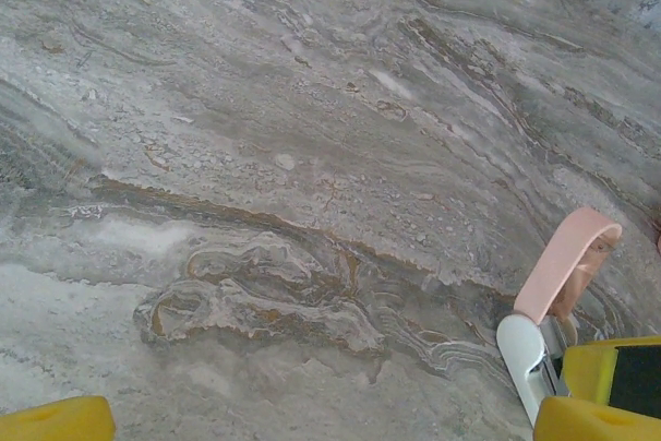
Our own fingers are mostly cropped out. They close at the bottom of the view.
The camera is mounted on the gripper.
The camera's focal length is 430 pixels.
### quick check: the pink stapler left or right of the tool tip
Right.

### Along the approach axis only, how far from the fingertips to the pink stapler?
9.6 cm.

